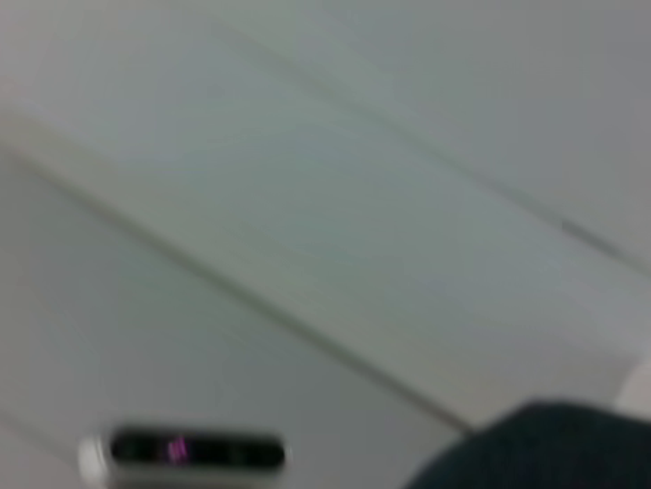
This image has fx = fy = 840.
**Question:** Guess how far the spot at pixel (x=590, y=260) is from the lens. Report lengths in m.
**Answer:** The spot at pixel (x=590, y=260) appears at a camera distance of 0.58 metres.

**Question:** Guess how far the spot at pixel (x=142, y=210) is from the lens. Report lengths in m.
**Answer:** The spot at pixel (x=142, y=210) appears at a camera distance of 1.13 metres.

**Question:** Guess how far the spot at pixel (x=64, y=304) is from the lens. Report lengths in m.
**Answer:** The spot at pixel (x=64, y=304) appears at a camera distance of 1.27 metres.

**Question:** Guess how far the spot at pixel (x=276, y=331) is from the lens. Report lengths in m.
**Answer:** The spot at pixel (x=276, y=331) appears at a camera distance of 1.26 metres.

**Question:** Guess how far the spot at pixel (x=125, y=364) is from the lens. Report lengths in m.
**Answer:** The spot at pixel (x=125, y=364) appears at a camera distance of 1.26 metres.

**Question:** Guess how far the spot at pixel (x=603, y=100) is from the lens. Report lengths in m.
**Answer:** The spot at pixel (x=603, y=100) appears at a camera distance of 0.43 metres.

